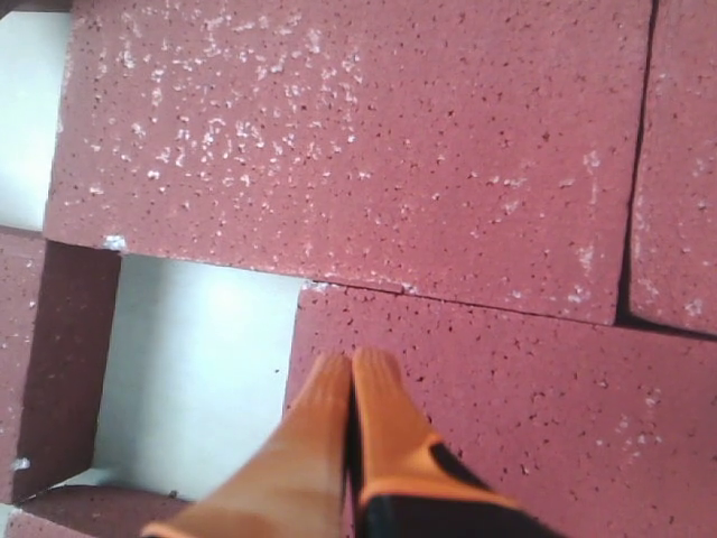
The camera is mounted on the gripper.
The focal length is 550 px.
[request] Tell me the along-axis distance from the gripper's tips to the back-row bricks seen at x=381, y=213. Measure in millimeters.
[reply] 95
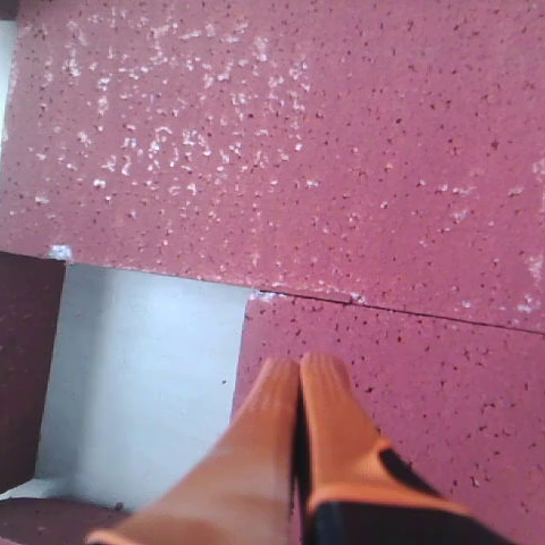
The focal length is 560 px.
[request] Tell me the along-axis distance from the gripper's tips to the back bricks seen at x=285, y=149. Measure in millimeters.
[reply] 111
